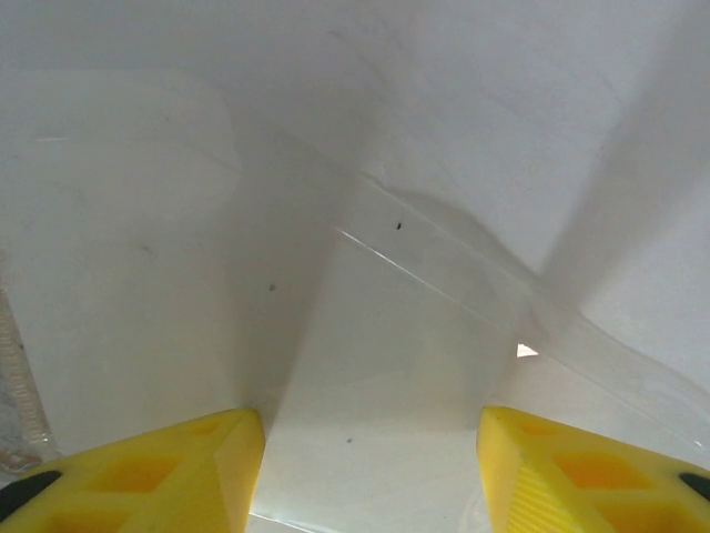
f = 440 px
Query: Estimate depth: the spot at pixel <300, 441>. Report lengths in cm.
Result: 9.6 cm
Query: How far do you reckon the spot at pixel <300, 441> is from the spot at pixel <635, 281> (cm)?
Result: 8.0 cm
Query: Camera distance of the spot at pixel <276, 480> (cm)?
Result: 9.9 cm
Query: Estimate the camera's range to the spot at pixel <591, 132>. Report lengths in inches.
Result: 3.1 in
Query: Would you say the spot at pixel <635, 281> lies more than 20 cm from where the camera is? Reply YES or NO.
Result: NO
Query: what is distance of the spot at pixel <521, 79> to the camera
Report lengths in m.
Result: 0.074 m
